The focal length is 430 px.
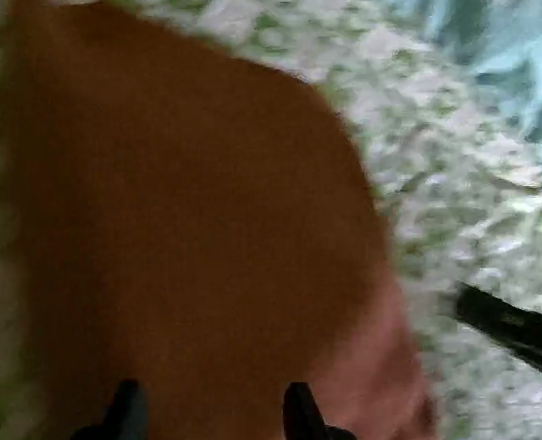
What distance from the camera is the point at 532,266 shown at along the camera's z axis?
564mm

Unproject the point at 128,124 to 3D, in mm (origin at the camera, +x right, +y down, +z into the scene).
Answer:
(-63, -45, 182)

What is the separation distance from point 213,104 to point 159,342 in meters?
0.141

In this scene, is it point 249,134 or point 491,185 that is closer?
point 249,134

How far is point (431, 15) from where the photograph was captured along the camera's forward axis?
465 mm

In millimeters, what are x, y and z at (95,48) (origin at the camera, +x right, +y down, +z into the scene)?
(-91, -96, 203)

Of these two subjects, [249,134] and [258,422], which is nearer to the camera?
[258,422]

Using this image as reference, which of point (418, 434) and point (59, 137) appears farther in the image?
point (418, 434)

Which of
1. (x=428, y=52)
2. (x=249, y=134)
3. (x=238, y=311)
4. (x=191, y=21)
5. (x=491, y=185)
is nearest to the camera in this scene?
(x=238, y=311)

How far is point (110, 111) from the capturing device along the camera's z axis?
17.7cm

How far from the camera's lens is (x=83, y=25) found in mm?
209

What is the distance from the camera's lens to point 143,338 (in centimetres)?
14.6

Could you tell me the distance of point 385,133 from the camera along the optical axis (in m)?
0.426

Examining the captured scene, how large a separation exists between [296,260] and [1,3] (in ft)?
0.810

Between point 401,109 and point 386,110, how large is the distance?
35mm

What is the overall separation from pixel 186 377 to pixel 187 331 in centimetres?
1.8

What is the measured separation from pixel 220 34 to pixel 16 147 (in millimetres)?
215

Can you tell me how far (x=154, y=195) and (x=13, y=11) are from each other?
12.9 centimetres

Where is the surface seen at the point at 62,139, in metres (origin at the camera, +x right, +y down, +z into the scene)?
(-0.081, -0.034, 0.153)

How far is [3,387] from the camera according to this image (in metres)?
0.135

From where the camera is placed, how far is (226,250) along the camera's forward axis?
19.0 centimetres

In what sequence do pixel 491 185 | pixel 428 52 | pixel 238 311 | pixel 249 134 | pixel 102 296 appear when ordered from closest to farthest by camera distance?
pixel 102 296 → pixel 238 311 → pixel 249 134 → pixel 428 52 → pixel 491 185

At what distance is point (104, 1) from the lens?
0.225 m
